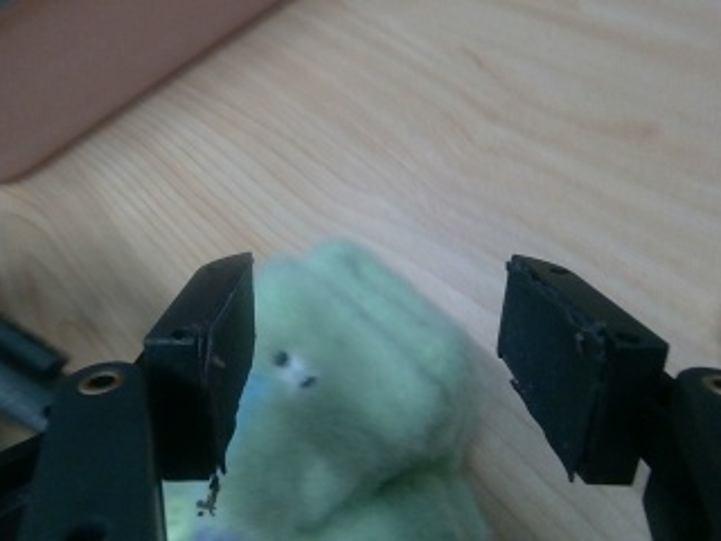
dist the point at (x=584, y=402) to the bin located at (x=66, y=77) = 266 mm
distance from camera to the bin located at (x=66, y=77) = 234 mm
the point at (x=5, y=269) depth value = 218 mm
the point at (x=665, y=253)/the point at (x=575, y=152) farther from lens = the point at (x=575, y=152)
